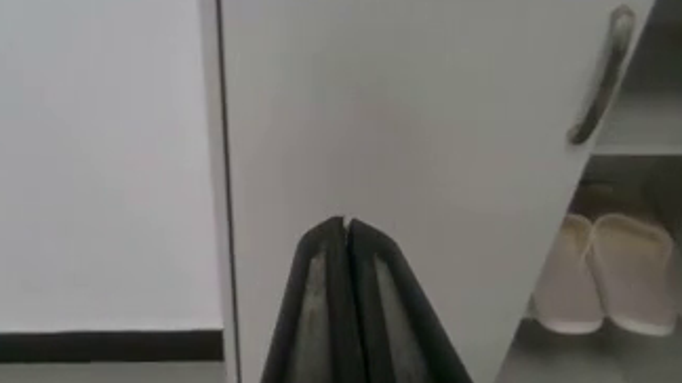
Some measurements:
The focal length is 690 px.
In this image, the depth of the cream slippers located at 636,272 is roughly 70.3 centimeters.
In camera coordinates, pixel 411,36 has a depth of 37.8 centimeters.
Checking pixel 605,219 against pixel 419,99, the farther from the camera turns out to be pixel 605,219.
